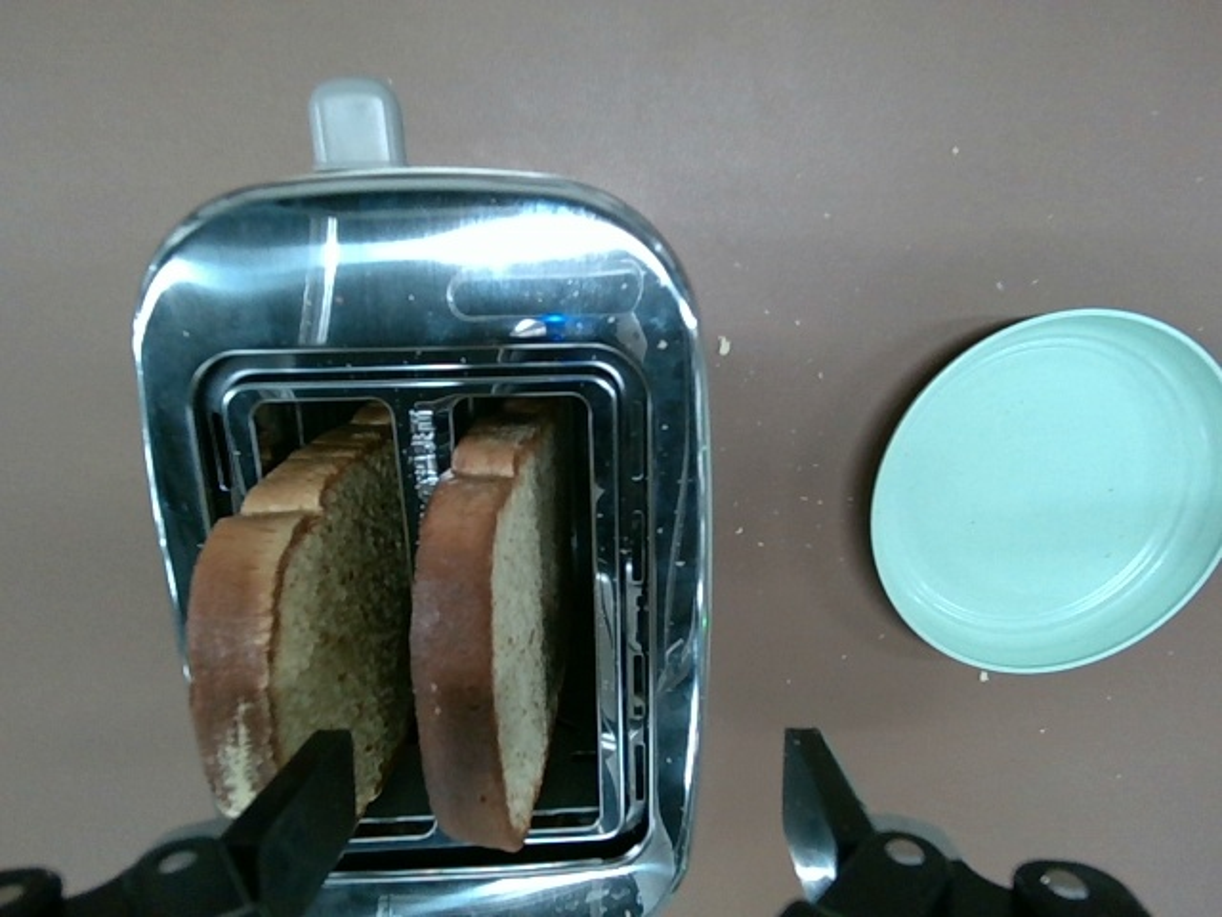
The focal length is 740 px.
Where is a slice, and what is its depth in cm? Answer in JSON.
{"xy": [493, 530], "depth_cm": 17.1}
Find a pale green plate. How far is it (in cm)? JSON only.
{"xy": [1045, 520], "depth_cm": 40.3}
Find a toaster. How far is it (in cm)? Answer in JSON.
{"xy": [430, 295], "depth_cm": 18.3}
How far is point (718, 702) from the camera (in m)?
0.431
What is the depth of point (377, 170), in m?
0.183
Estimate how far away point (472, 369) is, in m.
0.189
